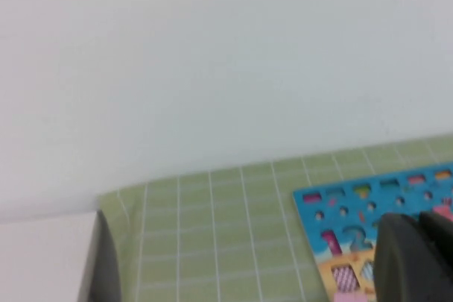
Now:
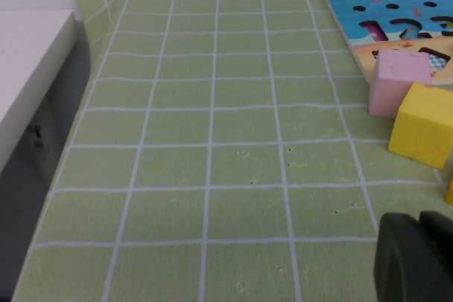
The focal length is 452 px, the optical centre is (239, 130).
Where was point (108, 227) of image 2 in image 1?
out of view
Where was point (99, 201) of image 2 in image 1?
out of view
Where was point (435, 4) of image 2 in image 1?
[375, 205]
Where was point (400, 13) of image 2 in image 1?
[349, 219]
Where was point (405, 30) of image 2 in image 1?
[354, 238]
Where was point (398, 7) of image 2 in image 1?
[347, 210]
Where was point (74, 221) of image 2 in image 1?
out of view
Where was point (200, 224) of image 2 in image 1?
out of view
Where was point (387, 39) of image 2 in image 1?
[341, 252]
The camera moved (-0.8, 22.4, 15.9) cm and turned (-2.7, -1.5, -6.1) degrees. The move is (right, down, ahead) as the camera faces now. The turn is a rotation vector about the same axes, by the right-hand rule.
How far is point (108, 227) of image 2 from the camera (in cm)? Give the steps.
Match in image 1: out of view, so can't triangulate
Estimated depth ≈ 26.3 cm
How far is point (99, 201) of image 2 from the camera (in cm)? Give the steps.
Match in image 1: out of view, so can't triangulate
Estimated depth ≈ 27.9 cm
